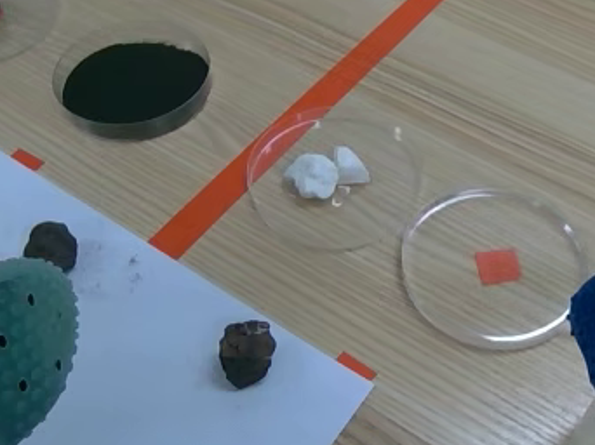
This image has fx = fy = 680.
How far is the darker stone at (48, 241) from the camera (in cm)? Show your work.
Real size ≈ 2.1 cm
Edges: (31, 235), (76, 252)
Size in the image = √((76 - 31)² + (252 - 235)²) = 48 px
Distance = focal length · real size / size in the image = 680 · 2.1 / 48 = 29.8 cm
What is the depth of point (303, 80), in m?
0.41
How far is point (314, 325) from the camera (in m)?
0.32
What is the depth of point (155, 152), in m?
0.37
